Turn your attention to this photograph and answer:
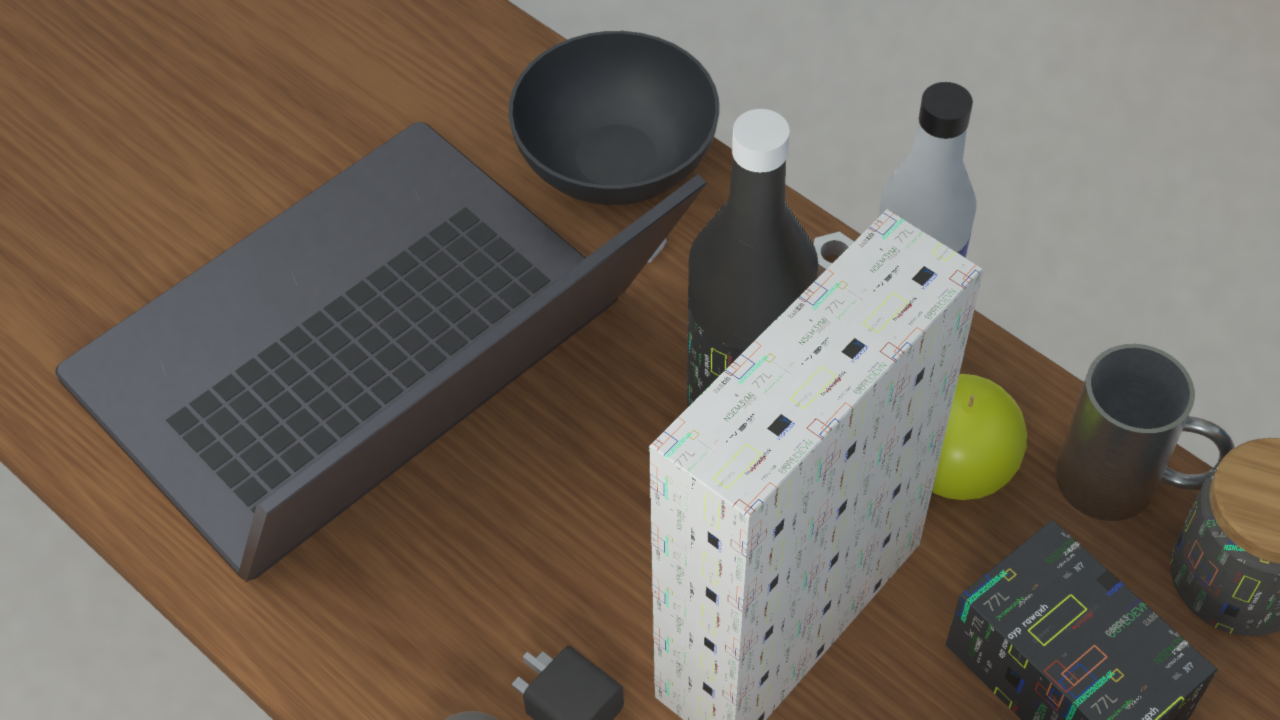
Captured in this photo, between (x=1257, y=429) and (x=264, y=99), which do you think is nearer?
(x=264, y=99)

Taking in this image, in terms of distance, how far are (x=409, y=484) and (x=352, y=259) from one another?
0.186m

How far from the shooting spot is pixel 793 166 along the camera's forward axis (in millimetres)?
2381

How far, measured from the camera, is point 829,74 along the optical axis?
2473 mm

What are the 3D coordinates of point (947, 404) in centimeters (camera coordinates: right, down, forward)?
(17.3, 2.5, 101.7)

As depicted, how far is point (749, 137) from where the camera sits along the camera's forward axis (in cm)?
96.2

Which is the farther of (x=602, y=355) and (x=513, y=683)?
(x=602, y=355)

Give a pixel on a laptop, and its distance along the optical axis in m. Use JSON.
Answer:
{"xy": [344, 341], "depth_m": 1.244}

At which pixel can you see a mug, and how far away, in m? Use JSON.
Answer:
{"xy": [1122, 455], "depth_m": 1.106}

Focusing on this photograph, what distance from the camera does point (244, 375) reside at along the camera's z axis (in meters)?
1.229

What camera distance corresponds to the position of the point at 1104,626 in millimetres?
1051

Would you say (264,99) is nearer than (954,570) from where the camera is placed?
No

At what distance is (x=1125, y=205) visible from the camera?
2.336 m

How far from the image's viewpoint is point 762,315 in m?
1.040

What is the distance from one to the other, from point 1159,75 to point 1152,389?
1433mm

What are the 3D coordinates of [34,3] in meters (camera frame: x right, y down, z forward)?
(-0.486, -0.286, 1.451)

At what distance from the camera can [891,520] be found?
1.065m

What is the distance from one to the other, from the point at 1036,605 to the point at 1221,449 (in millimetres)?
159

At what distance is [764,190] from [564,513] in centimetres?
29.8
